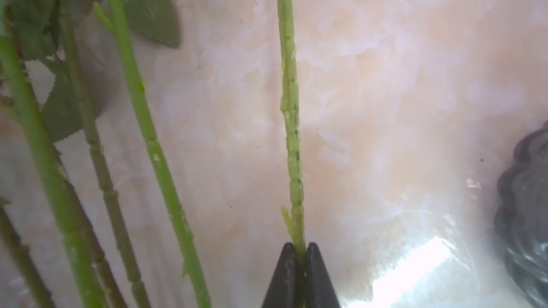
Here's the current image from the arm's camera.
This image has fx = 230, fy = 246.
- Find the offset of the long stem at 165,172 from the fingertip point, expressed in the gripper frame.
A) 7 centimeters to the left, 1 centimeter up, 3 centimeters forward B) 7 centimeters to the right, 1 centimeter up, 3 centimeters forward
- A
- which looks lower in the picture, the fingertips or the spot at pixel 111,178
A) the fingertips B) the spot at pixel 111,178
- A
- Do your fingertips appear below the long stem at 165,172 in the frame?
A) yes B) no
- A
